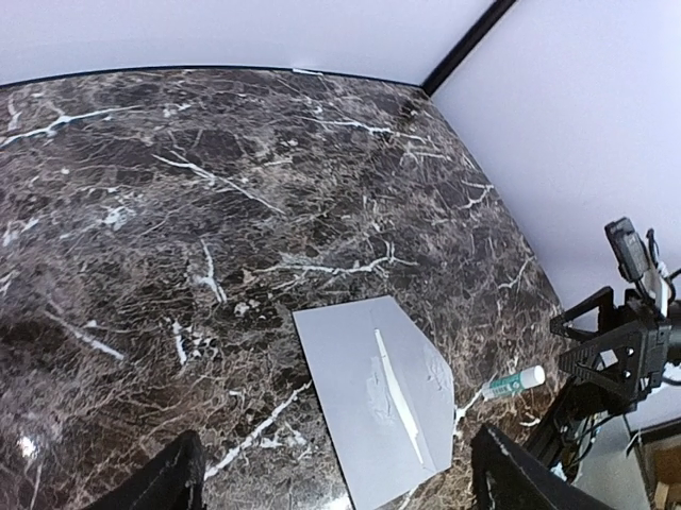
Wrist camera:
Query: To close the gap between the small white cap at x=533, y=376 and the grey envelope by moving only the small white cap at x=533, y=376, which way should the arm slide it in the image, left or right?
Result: left
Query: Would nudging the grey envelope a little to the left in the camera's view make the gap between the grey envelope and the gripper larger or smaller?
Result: smaller
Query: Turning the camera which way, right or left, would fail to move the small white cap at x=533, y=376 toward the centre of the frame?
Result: left
